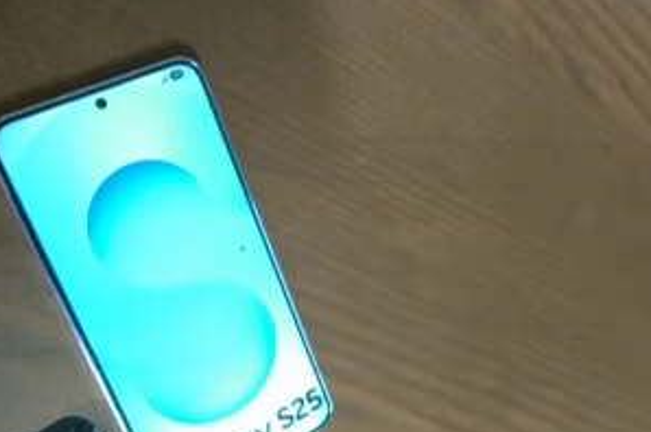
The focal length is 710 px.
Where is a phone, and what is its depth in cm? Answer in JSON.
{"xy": [112, 156], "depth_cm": 22.0}
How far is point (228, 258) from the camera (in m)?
0.245
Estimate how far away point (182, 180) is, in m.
0.234
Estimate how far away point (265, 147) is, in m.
0.260
